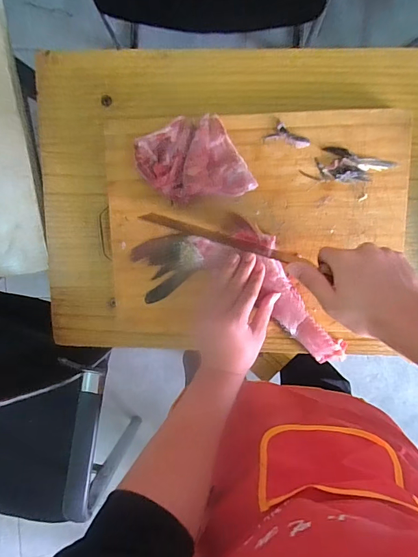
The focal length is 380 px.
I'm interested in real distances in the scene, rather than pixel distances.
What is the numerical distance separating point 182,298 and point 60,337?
0.627 ft

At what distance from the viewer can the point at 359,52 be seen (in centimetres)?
46.1

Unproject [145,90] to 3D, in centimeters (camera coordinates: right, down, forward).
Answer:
(-8.3, -24.4, 49.3)

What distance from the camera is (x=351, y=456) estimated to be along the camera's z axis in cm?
48.5

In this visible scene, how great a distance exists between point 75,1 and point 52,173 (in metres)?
1.069

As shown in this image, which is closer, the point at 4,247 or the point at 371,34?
the point at 4,247

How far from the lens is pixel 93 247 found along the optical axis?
0.529 m

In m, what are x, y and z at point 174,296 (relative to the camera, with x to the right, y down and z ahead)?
(-0.047, 0.024, 0.519)

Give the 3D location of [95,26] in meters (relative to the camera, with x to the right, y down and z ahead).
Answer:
(-0.357, -0.789, 1.190)

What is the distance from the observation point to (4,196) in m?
0.533

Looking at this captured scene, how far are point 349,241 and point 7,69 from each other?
0.497 m

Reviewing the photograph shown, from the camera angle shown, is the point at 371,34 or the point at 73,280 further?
the point at 371,34

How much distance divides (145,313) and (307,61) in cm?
38.6

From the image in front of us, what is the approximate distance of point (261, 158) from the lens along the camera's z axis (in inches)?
18.59

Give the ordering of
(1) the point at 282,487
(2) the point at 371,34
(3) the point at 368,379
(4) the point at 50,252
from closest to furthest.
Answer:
1. (1) the point at 282,487
2. (4) the point at 50,252
3. (2) the point at 371,34
4. (3) the point at 368,379

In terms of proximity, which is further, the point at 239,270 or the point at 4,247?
the point at 4,247

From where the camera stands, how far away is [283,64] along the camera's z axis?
48.1 cm

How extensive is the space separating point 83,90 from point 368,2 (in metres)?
1.027

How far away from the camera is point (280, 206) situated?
0.482m

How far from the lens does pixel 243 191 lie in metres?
0.463

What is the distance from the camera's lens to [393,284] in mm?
351

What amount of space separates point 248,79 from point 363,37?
90.2 centimetres

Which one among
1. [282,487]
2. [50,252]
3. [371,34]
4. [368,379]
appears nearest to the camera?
[282,487]
